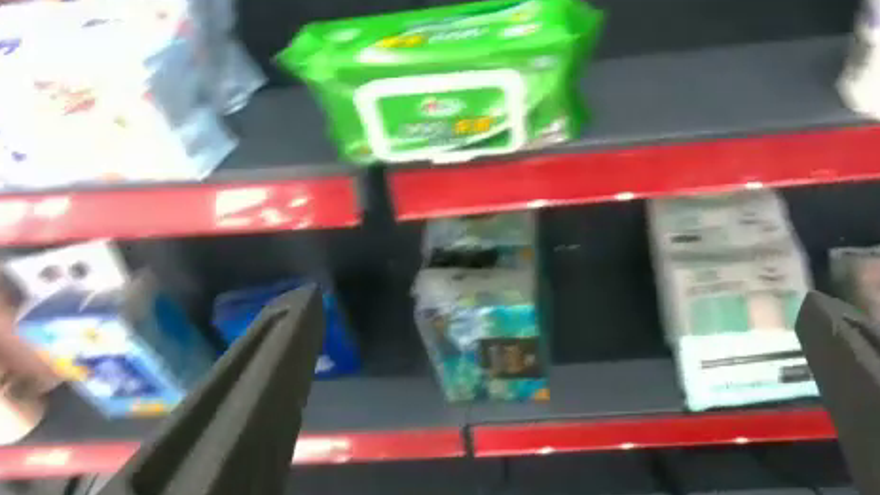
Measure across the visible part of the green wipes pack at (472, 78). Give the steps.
Physical span ~ 19.1 cm
Opposite edges: (318, 101), (584, 63)
Apparent span = sqrt((584 - 318)**2 + (101 - 63)**2) = 269 px
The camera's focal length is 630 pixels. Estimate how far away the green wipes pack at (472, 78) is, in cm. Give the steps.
Distance from the camera = focal length * physical span / apparent span = 630 * 19.1 / 269 = 44.7 cm
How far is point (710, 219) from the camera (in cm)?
82.6
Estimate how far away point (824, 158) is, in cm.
48.2
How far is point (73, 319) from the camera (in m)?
0.729
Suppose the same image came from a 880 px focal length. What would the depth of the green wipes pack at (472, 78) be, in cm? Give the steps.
Distance from the camera = focal length * physical span / apparent span = 880 * 19.1 / 269 = 62.5 cm
